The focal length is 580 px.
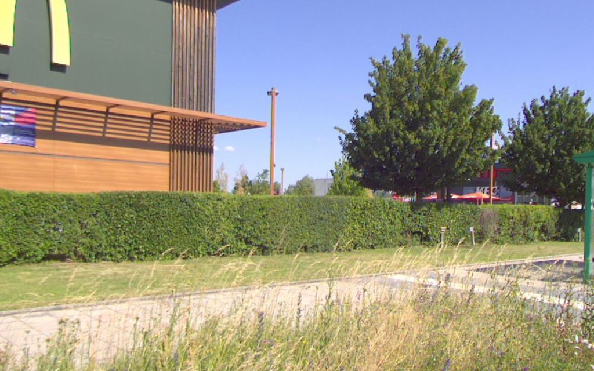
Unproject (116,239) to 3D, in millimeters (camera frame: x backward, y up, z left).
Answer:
(-11368, -1038, 3540)

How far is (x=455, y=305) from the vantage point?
527 centimetres

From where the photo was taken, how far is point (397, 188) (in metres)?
18.9

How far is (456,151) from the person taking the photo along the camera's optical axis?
54.8ft

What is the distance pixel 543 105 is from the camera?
83.9ft

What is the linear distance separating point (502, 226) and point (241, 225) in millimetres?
11852

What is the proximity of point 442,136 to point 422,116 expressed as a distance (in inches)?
122

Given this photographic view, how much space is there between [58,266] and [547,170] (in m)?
20.1

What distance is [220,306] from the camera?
7349mm

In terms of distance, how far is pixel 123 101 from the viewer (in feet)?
55.0

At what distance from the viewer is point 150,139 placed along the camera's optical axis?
18.4 m

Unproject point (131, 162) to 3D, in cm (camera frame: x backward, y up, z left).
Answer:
(-1794, 69, 508)

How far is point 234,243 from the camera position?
13.1 metres

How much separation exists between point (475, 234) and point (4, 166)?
14.0 m

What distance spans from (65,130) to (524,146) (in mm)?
18037

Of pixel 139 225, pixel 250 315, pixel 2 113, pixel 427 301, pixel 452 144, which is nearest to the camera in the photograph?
pixel 427 301

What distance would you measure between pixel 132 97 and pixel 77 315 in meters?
12.4

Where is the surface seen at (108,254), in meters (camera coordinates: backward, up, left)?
(-11.33, -1.32, 3.69)

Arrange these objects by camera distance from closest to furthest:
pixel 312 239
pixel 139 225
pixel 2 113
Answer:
pixel 139 225, pixel 312 239, pixel 2 113

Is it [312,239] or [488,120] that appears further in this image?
[488,120]

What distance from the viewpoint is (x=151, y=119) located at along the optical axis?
18.5 meters

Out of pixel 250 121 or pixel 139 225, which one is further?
pixel 250 121

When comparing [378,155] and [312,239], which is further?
[378,155]
